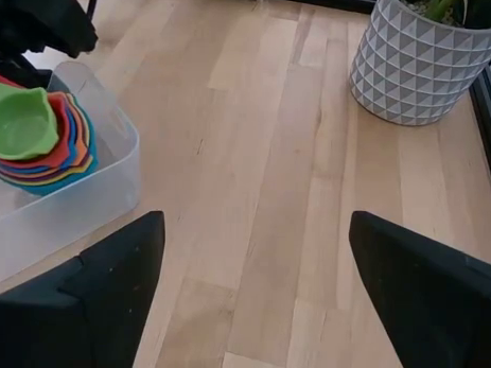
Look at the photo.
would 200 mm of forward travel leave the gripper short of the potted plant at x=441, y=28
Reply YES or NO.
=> YES.
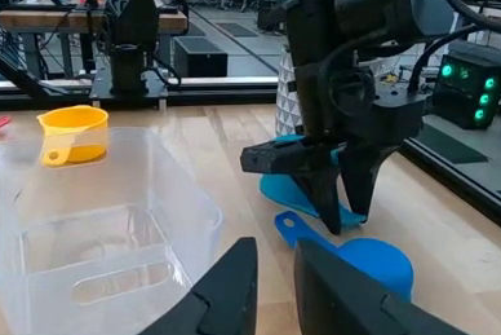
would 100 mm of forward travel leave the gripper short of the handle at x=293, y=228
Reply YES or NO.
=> YES.
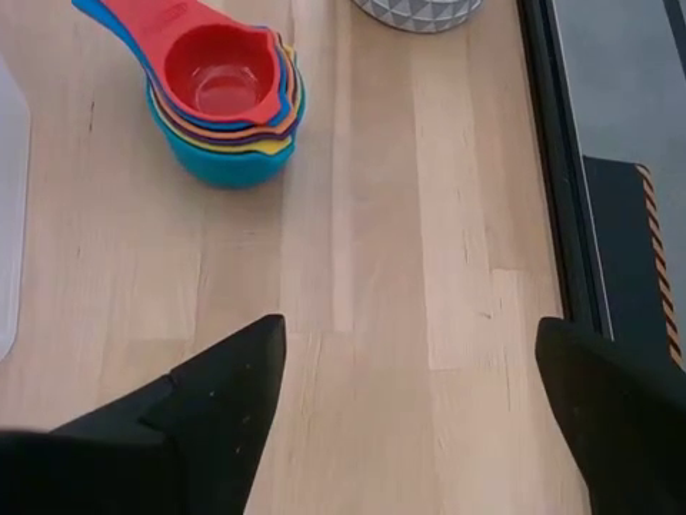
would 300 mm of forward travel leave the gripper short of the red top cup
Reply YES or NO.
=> NO.
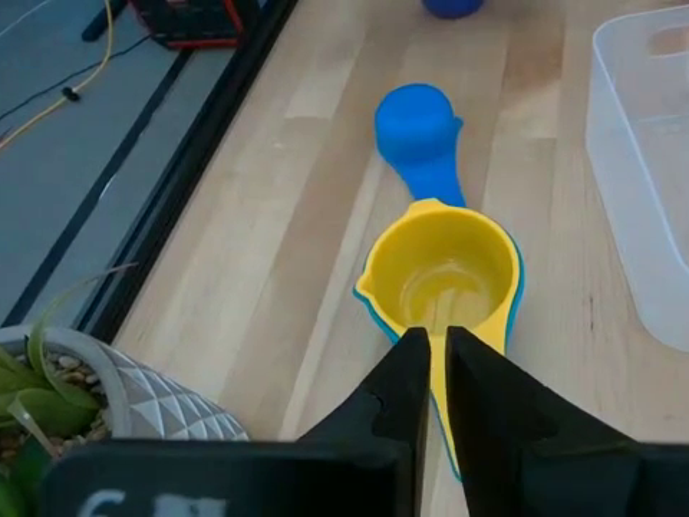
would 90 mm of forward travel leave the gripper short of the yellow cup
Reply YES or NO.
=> YES.
